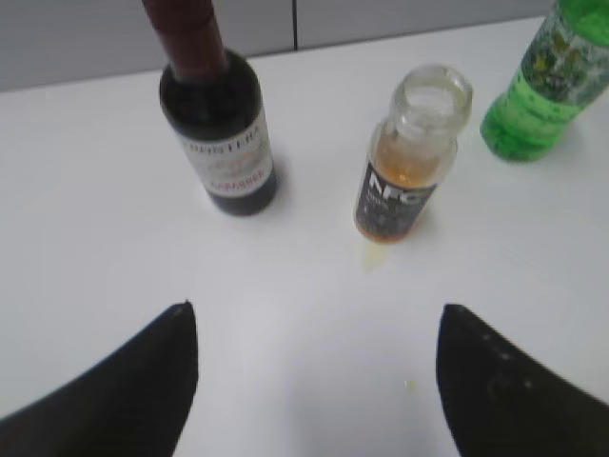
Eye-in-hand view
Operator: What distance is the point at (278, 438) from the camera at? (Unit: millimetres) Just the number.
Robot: 343
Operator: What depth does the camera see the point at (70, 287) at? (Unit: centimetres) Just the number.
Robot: 39.5
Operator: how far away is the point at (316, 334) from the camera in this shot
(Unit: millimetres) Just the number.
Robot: 368
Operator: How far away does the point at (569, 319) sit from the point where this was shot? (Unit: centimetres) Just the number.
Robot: 35.8
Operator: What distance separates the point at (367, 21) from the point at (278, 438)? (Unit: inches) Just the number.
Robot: 15.1
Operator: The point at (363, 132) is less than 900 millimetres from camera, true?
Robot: yes
